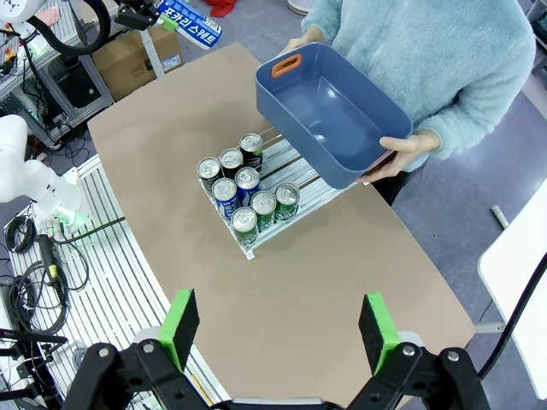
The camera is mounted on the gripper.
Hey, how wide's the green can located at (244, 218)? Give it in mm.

Just about 49 mm.

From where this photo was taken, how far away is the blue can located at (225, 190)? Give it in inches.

24.7 in.

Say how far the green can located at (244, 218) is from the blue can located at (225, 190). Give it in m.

Around 0.073 m.

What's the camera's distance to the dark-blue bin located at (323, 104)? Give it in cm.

63.6 cm or so.

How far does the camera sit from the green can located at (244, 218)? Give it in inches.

Looks like 23.9 in.

